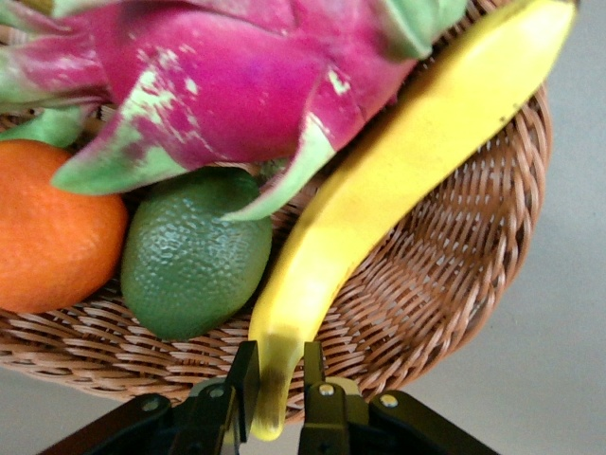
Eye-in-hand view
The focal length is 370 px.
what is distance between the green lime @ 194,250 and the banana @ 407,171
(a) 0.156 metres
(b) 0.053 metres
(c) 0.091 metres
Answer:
c
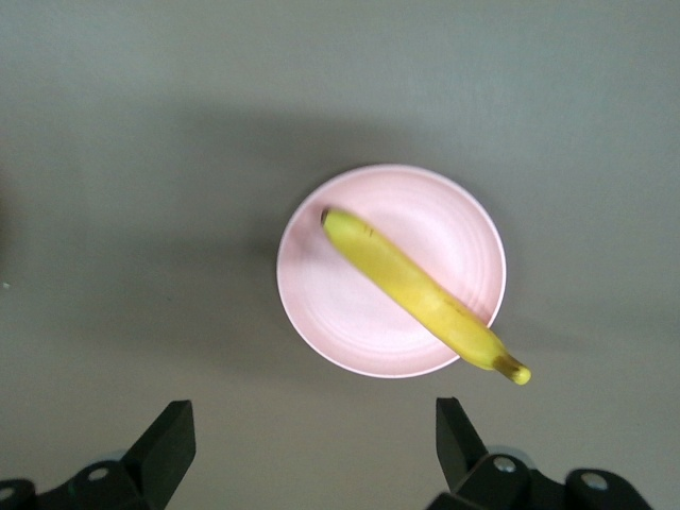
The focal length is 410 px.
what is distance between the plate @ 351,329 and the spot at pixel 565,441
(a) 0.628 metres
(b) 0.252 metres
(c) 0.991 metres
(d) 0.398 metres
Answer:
b
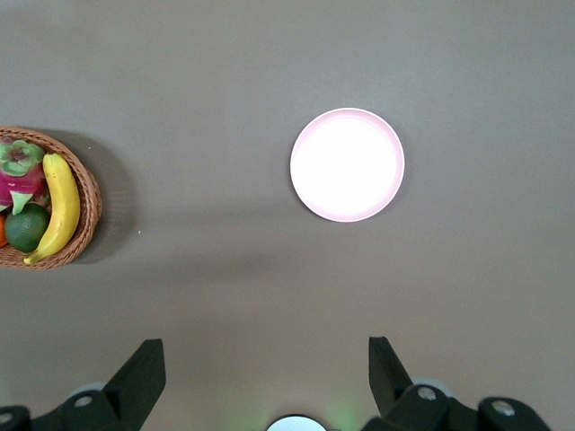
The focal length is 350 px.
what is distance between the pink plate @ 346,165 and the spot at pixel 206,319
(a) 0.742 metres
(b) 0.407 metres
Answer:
b
